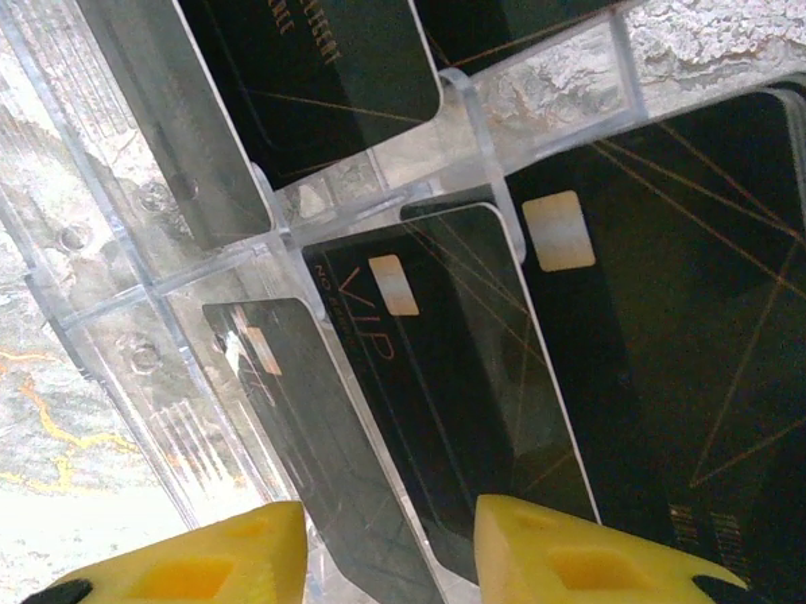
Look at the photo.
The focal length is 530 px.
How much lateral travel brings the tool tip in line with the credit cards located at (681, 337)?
Right 4 centimeters
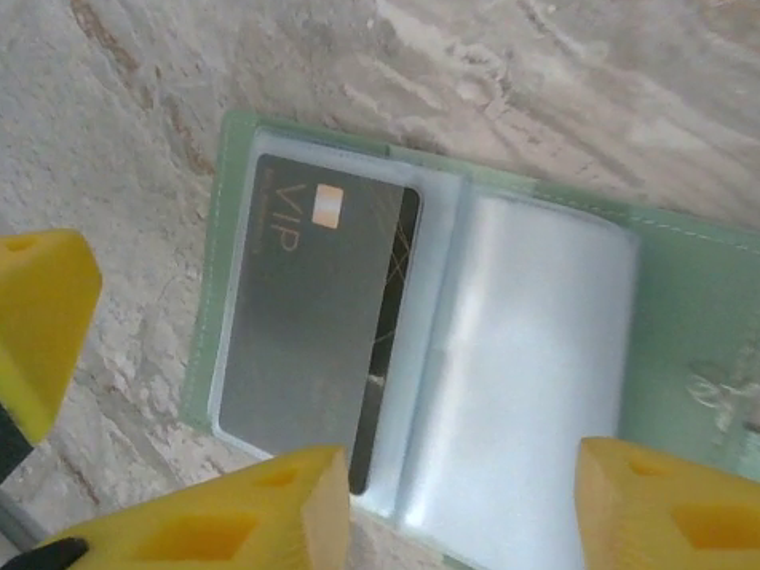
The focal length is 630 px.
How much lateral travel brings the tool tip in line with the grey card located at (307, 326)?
Left 4 centimeters
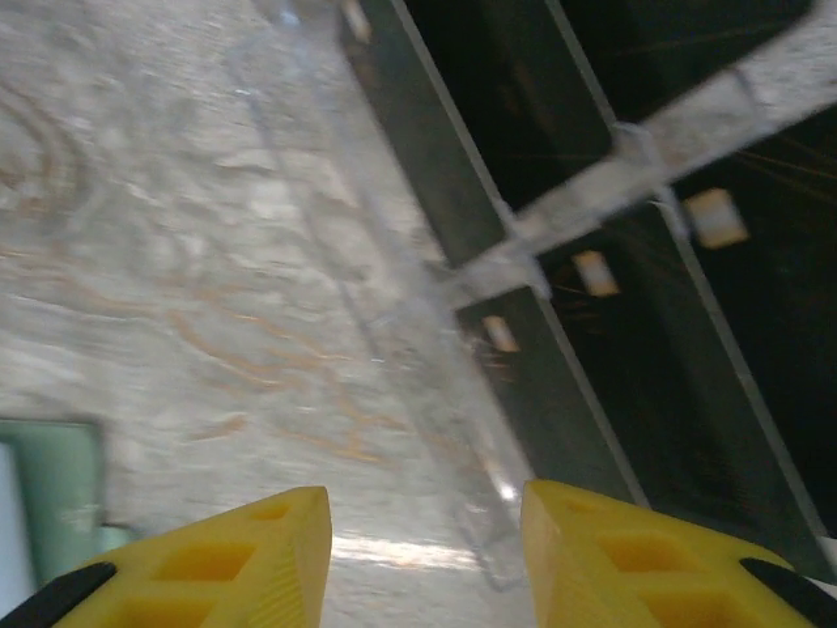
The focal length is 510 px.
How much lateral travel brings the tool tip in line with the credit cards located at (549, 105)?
Right 3 centimeters
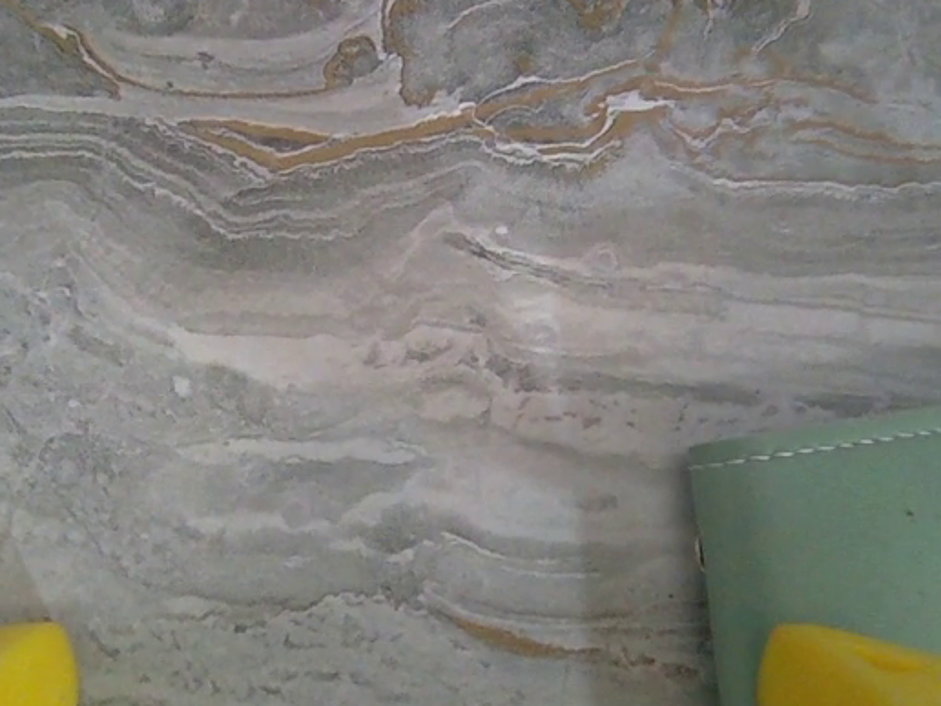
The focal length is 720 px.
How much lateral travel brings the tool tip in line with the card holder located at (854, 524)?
Right 6 centimeters
